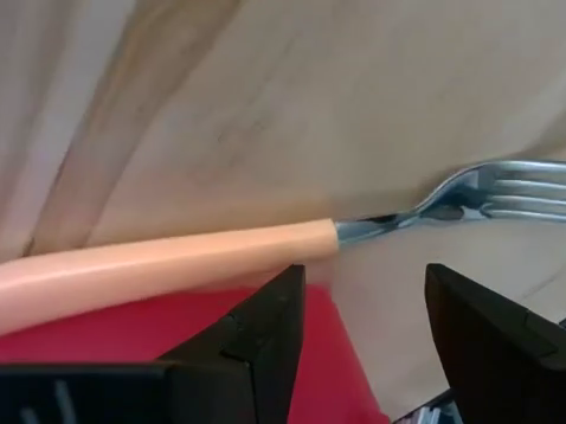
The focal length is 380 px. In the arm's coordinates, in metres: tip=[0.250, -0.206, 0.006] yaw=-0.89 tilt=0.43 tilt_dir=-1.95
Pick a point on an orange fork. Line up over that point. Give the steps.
Orange fork: pixel (307, 242)
Where the gripper would land: (352, 238)
Gap right in the picture ≈ -0.016 m
Gap up in the picture ≈ 0.004 m
Picture right, in the arm's axes = (cos(yaw), sin(yaw)) = (cos(-0.89), sin(-0.89)) = (0.629, -0.777)
Picture up, in the arm's axes = (-sin(yaw), cos(yaw)) = (0.777, 0.629)
Move = gap right × picture right + gap up × picture up = -0.016 × (0.629, -0.777) + 0.004 × (0.777, 0.629) = (-0.007, 0.015) m
Goal = tip + move = (0.250, -0.206) + (-0.007, 0.015) = (0.243, -0.191) m
Length of the move = √((-0.007)² + 0.015²) = 0.017 m
Lined up already (within 0.02 m)? 0.017 < 0.02, so yes
